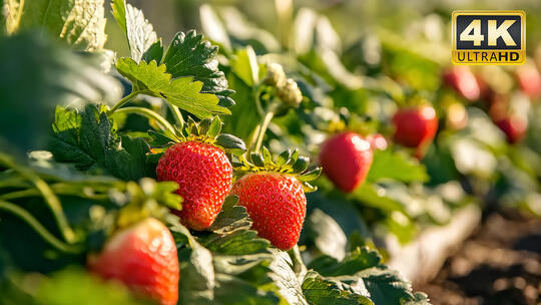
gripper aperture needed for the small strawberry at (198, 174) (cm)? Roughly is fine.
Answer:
A gripper closing on the small strawberry at (198, 174) needs an opening of about 3 cm.
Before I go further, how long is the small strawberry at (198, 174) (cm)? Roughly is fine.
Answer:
The actual length of the small strawberry at (198, 174) is close to 4 cm.
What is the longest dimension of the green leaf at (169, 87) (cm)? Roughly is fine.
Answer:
From one end to the other, the green leaf at (169, 87) is roughly 5 cm.
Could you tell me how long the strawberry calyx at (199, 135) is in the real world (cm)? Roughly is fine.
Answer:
Taking its longest dimension, the strawberry calyx at (199, 135) measures about 4 cm.
